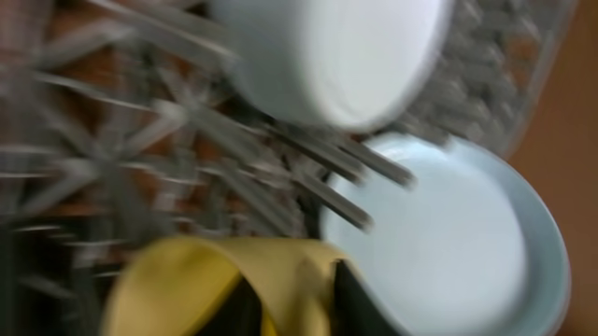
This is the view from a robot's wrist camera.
Input: How far off is pixel 223,175 from whoever took this picture? Give it in centimeters. No need to be exact. Write numbers in words.
Output: twenty centimetres
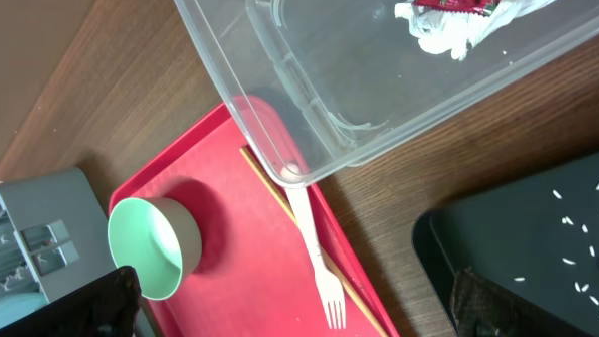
Input: How far off is pixel 161,141 from whoever took this picture? Give it in centimeters. No need to be exact. Write numbers in words.
Output: thirty-nine centimetres
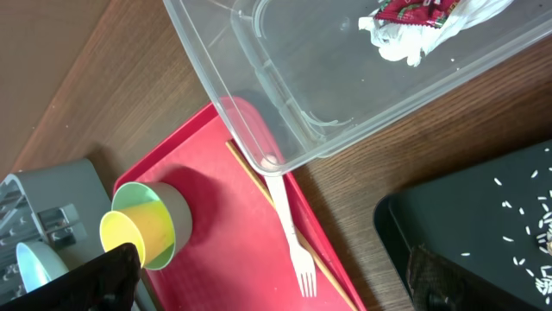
Input: How far off is pixel 363,119 from whoever took this picture? Give it in centimeters. No need to be exact. Write numbers in words.
Output: twenty-six centimetres
